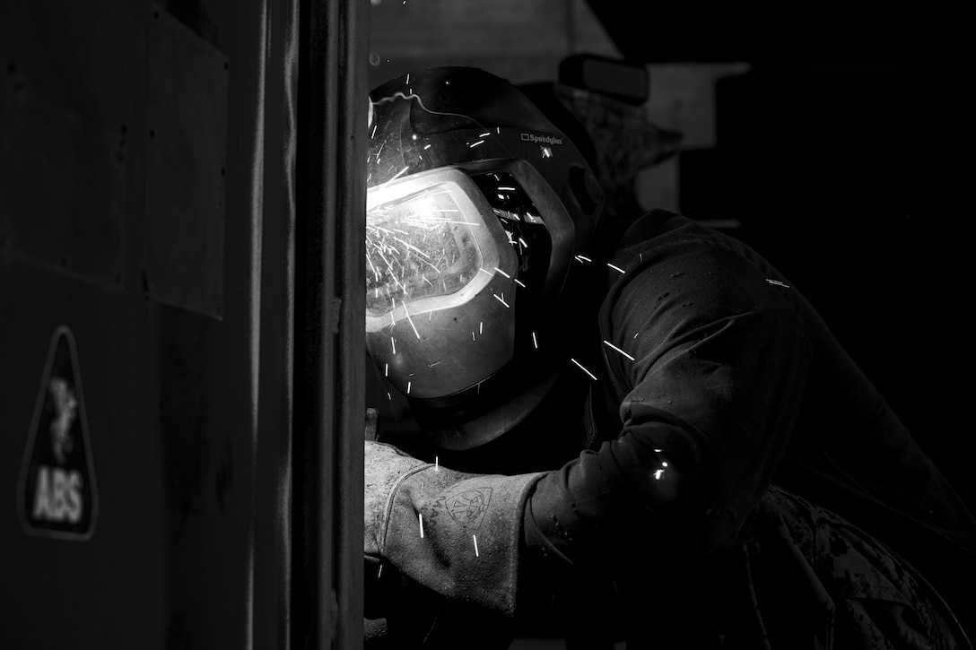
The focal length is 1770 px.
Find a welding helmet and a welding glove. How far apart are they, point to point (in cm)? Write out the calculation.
Welding helmet: pixel (468, 249), depth ≈ 170.8 cm
Welding glove: pixel (446, 526), depth ≈ 156.6 cm
Difference in the image plane ≈ 25.2 cm
Depth difference = 170.8 - 156.6 = 14.2 cm
Total distance = √(difference in the image plane² + depth difference²) = √(25.2² + 14.2²) = 28.9 cm
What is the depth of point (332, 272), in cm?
128.6
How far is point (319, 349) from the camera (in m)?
1.271
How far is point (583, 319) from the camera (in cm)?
175.6
